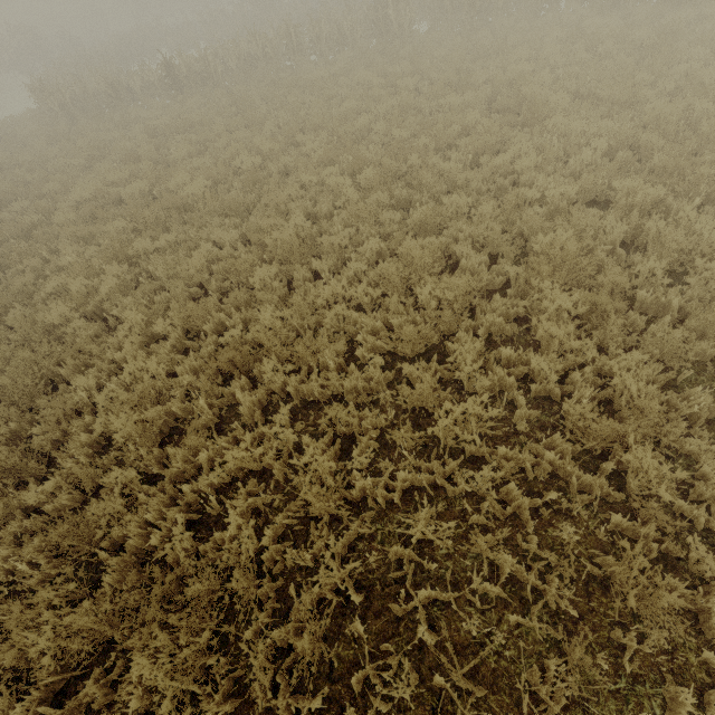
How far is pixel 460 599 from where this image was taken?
343 centimetres

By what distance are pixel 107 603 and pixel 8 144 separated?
2313 cm

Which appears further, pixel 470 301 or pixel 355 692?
pixel 470 301

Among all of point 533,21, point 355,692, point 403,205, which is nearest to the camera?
point 355,692

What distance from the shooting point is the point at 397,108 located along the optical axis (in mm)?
10703

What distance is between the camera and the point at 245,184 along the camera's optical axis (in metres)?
9.15

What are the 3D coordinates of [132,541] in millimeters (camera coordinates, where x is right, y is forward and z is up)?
(-2500, 3971, -2041)

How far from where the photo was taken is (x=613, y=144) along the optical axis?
750cm

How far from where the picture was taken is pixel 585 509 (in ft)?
12.2

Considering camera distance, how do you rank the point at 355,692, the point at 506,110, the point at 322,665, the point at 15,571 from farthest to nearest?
1. the point at 506,110
2. the point at 15,571
3. the point at 322,665
4. the point at 355,692

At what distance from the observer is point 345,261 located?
7.16m

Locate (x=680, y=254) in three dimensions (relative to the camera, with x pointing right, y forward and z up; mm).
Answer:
(4728, 5227, 1511)

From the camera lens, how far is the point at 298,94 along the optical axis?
13.7 meters

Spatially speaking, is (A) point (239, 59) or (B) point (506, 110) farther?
(A) point (239, 59)

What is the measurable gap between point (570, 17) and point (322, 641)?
1985 cm

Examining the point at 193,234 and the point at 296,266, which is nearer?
the point at 296,266

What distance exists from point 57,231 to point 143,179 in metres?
2.84

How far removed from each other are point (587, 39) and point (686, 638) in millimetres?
15506

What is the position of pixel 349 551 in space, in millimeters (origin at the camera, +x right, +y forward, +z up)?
(-91, 3867, -2097)

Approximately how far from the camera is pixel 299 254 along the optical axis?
7359mm

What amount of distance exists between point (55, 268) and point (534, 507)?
11163 mm

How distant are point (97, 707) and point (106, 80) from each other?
952 inches

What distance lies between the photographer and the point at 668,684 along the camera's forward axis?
2842 mm
